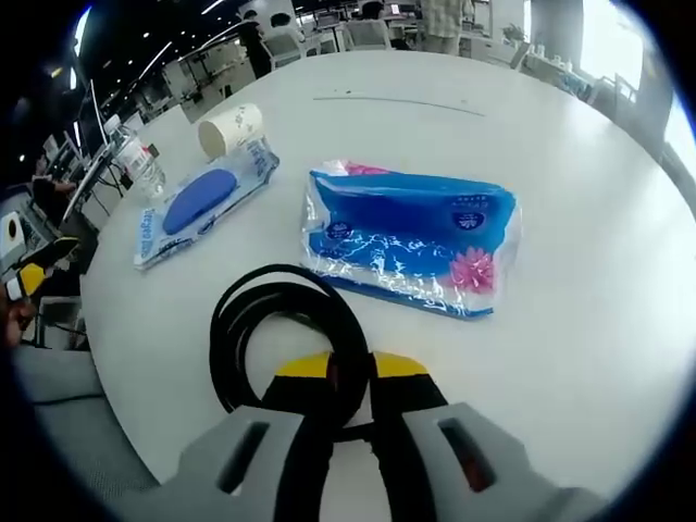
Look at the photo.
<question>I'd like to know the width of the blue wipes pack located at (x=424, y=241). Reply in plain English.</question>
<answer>The width across the blue wipes pack located at (x=424, y=241) works out to 7.6 cm.</answer>
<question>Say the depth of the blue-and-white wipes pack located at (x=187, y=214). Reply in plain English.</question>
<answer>The distance between the camera and the blue-and-white wipes pack located at (x=187, y=214) comes out to 20.4 cm.</answer>
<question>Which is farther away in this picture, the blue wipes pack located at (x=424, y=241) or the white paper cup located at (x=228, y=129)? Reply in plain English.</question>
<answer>Of the blue wipes pack located at (x=424, y=241) and the white paper cup located at (x=228, y=129), the one sitting further away is the white paper cup.</answer>
